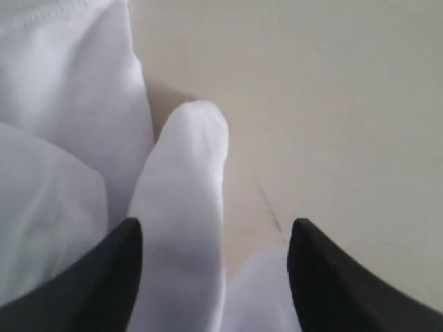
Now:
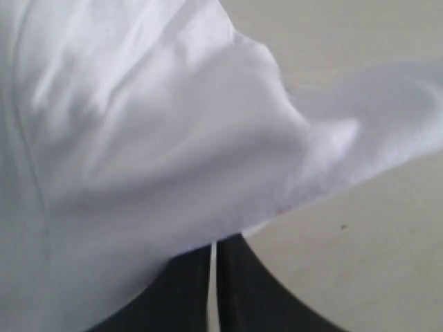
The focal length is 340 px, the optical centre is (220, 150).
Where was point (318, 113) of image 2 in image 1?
out of view
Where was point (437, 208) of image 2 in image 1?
out of view
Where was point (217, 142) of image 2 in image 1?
out of view
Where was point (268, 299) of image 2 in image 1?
on the gripper
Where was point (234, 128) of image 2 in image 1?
out of view
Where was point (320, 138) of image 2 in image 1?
out of view
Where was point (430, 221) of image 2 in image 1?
out of view
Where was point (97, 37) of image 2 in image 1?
out of view
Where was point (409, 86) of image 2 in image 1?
out of view
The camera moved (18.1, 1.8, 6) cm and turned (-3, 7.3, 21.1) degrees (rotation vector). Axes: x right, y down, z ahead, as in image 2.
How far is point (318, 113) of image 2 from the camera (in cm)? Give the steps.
Same point in image 1: out of view, so can't triangulate
Depth ≈ 16.4 cm
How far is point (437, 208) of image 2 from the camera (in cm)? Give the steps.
Same point in image 1: out of view, so can't triangulate
Depth ≈ 17.9 cm
